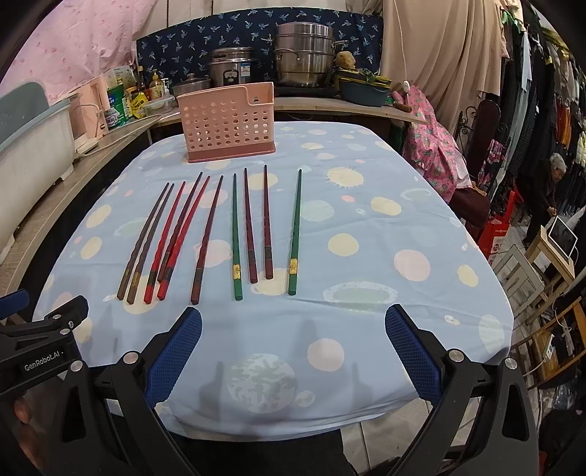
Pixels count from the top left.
* **the spotted blue tablecloth @ column 366, row 233 z distance from camera:** 26.7 cm
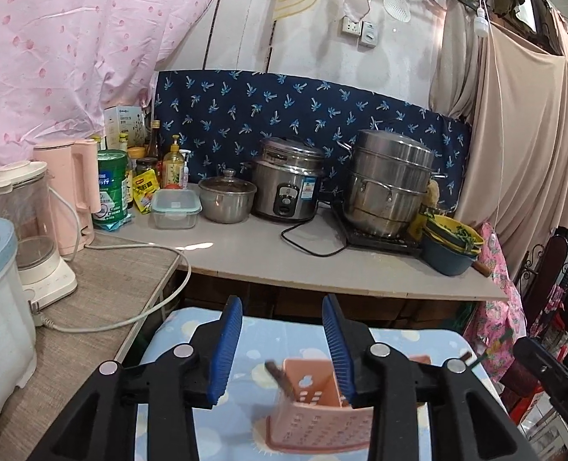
* **the pink holder @ column 317, row 409 z distance from camera:** 20.0 cm
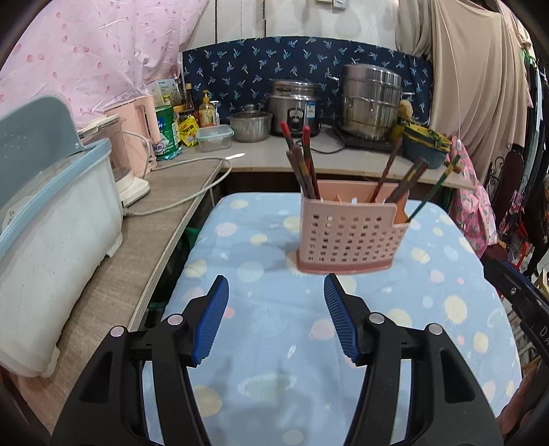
* **the rice cooker @ column 295, row 106 z distance from camera:** 78.1 cm
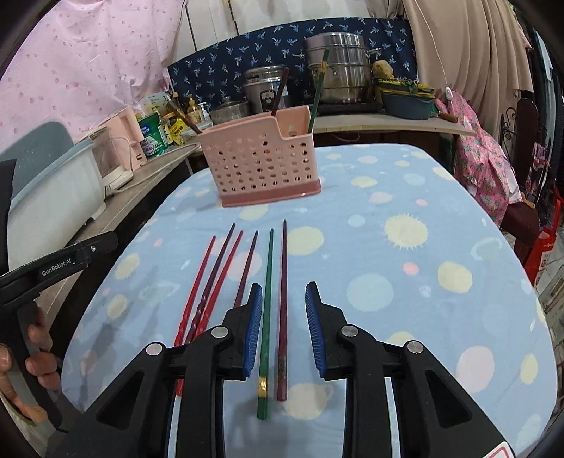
* **the point at column 364, row 123 z distance from camera:** 61.6 cm
